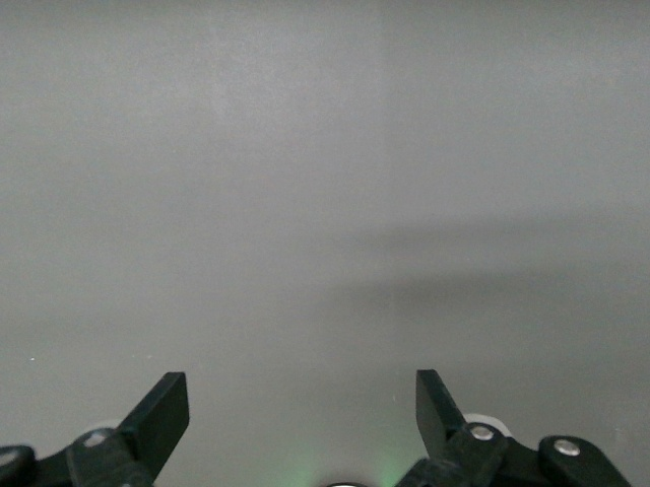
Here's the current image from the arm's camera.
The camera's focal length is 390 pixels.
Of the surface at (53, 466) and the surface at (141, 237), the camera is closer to the surface at (53, 466).
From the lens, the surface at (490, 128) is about 52 cm away.
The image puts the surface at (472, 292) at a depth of 57 cm.
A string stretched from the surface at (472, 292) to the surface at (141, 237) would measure 49 cm.
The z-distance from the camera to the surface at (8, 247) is 57 cm.
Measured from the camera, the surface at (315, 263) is 57 cm away.
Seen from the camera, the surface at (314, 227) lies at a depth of 55 cm.
